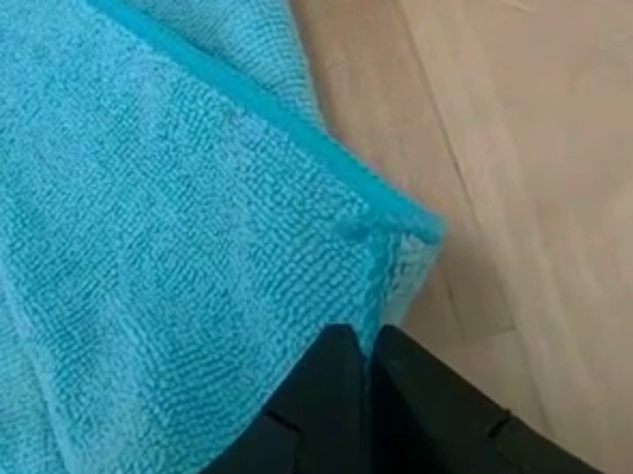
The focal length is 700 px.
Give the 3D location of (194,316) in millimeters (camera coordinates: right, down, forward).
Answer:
(-27, 17, 152)

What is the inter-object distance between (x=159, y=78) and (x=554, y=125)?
9.4 cm

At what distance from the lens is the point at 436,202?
14.3 centimetres

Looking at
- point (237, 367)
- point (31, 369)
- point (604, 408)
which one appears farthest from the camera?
point (31, 369)

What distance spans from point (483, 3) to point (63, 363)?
0.125 metres

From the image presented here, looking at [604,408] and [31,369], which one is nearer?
[604,408]

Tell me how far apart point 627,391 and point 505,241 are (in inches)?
1.35

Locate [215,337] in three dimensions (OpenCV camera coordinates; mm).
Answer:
(-22, 22, 148)

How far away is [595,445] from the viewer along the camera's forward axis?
4.67 inches

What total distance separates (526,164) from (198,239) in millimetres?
72

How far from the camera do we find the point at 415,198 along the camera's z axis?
0.145 metres

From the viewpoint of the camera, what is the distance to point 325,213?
0.470 ft

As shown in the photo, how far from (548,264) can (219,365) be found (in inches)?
2.72

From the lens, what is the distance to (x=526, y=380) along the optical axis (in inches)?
4.97

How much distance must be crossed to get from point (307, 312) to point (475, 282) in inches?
1.31

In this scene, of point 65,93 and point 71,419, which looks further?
point 65,93

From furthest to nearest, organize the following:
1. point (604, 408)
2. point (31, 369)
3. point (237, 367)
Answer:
point (31, 369)
point (237, 367)
point (604, 408)

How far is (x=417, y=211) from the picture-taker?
0.452 ft

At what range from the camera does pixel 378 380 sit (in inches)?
3.48

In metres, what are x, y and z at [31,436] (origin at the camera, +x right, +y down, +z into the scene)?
(-0.071, 0.049, 0.168)

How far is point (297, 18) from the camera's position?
6.75 inches

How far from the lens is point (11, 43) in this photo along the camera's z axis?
0.200m

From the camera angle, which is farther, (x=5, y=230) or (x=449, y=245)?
(x=5, y=230)
